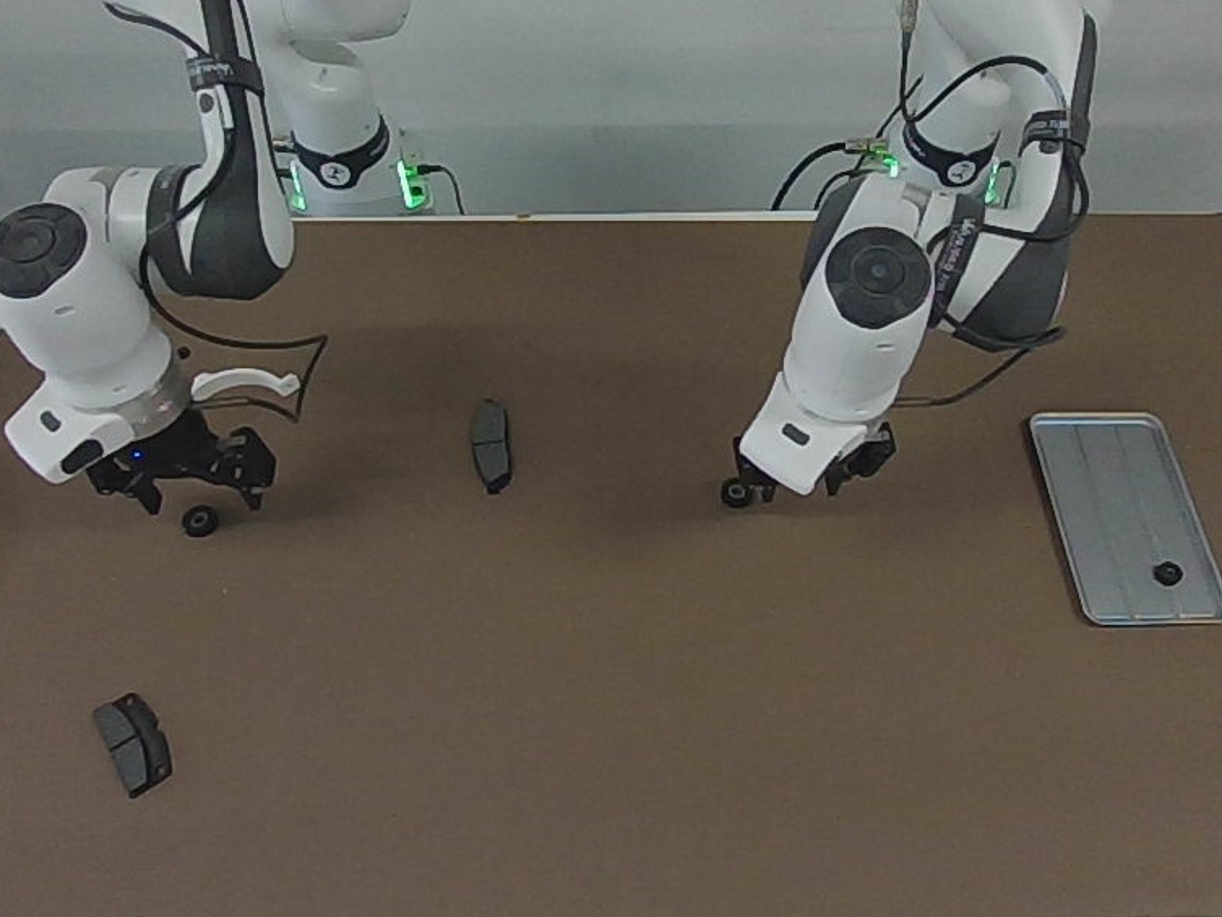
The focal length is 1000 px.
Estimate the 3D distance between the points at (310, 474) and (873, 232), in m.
0.643
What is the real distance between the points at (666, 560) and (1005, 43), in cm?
53.9
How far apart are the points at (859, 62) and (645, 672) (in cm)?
132.8
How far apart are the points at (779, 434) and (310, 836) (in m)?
0.505
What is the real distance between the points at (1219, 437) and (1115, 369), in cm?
12.6
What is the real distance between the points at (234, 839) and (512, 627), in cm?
28.0
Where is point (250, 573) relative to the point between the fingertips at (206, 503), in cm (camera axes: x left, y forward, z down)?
-3.3, 2.0, 6.9
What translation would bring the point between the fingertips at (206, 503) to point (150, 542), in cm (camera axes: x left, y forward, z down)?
7.2, 3.7, 4.1
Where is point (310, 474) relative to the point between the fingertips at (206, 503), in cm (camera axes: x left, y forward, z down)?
-6.7, 8.7, -2.2
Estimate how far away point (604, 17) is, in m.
1.721
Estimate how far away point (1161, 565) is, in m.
0.963
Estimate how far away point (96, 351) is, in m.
0.688
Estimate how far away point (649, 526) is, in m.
0.992
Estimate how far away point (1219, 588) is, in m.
0.958
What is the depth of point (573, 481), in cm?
101.7
